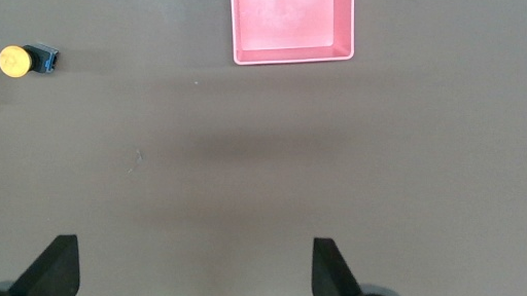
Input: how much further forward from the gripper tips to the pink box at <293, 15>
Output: That'd be 15.3 inches.
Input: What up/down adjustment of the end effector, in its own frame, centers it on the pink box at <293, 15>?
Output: Shift 5.2 inches up.
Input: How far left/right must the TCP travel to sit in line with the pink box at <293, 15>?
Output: Close to 4.2 inches right.
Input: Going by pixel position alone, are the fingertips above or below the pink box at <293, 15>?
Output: In the frame, the fingertips are below the pink box at <293, 15>.
